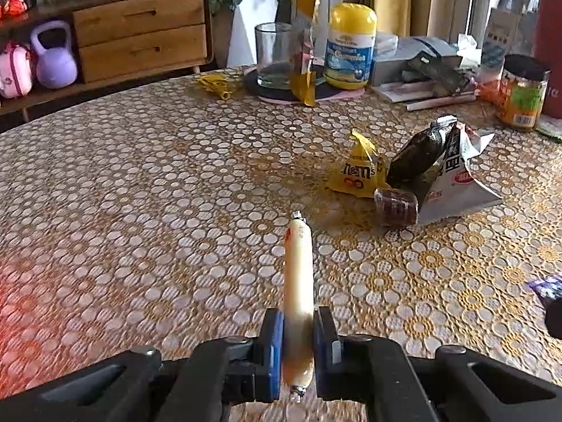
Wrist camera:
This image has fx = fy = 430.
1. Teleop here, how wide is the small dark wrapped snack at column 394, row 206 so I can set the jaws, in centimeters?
3.3 centimeters.
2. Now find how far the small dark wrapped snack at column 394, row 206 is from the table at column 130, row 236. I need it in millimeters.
207 millimeters.
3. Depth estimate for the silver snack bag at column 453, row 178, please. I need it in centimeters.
32.2 centimeters.
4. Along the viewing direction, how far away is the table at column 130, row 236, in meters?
0.324 meters.
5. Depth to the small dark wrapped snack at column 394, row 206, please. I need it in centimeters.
31.6 centimeters.
